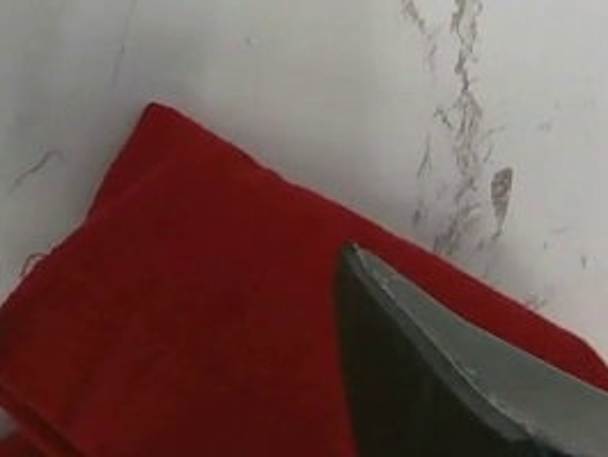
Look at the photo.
How far is the spot at (418,341) from the spot at (554,111) (centimeters)?
15

How far is the spot at (581,288) from the spot at (30,272) (centimeters)?
17

How far is the spot at (79,60) from the spot at (382,56) (centimeters)?
7

